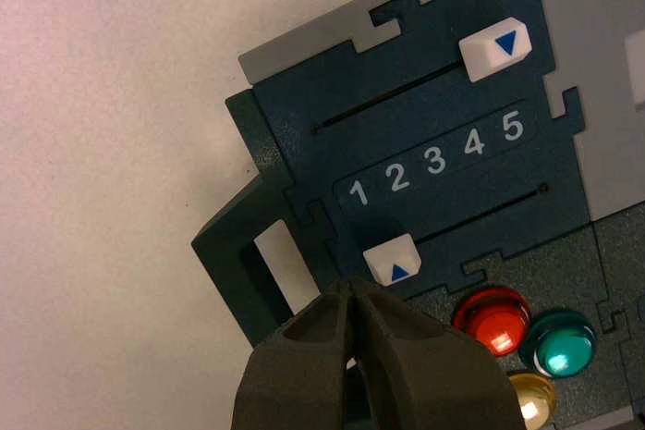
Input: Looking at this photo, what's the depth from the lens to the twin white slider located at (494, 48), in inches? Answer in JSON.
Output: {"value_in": 4.7}
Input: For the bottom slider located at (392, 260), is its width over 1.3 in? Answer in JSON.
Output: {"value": false}
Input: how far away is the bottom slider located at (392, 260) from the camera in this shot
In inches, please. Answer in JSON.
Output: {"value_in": 5.7}
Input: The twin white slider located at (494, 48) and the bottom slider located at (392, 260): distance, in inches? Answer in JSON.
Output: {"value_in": 3.0}
